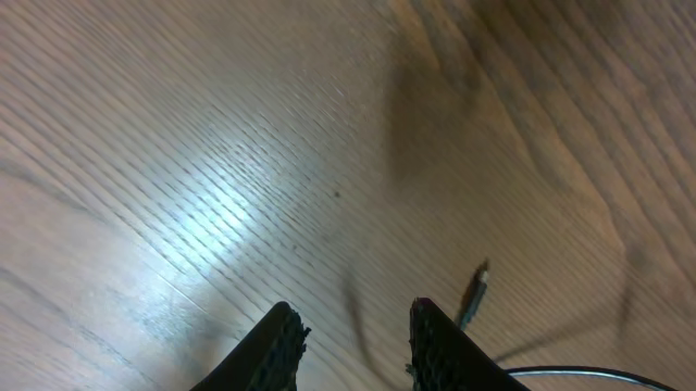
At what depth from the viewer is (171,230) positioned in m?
0.198

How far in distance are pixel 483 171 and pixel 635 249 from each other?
11.0cm

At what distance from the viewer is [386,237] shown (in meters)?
0.203

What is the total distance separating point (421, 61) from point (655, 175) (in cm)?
15.0

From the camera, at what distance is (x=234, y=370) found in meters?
0.060

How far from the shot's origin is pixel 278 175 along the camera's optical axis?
0.192m

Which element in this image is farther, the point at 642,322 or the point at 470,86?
the point at 642,322

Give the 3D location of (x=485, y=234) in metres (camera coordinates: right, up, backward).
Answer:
(0.079, -0.022, -0.205)

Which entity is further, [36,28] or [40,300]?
[40,300]

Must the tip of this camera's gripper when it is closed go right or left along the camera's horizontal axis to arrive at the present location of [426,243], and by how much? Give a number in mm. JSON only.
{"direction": "right", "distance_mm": 45}

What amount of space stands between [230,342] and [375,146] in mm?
150

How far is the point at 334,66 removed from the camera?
0.587ft

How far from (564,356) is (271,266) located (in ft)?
0.653

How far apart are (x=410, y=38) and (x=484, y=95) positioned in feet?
0.159

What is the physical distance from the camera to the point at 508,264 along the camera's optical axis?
211 mm

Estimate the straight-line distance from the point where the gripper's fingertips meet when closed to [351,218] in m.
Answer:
0.107

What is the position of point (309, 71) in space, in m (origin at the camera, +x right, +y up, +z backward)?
(-0.021, 0.063, -0.179)

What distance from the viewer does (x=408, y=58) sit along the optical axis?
179mm

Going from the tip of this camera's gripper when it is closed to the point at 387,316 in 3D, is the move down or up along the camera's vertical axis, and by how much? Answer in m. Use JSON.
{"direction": "down", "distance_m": 0.041}

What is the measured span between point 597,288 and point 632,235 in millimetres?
38

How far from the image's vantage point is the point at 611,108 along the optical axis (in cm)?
18.9

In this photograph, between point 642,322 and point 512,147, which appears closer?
point 512,147

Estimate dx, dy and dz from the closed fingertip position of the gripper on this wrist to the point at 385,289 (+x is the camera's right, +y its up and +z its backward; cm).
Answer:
(2.2, -2.2, -11.7)

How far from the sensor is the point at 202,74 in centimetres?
17.7

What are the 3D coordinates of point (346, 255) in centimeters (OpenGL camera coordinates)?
(-0.2, -3.5, -20.6)
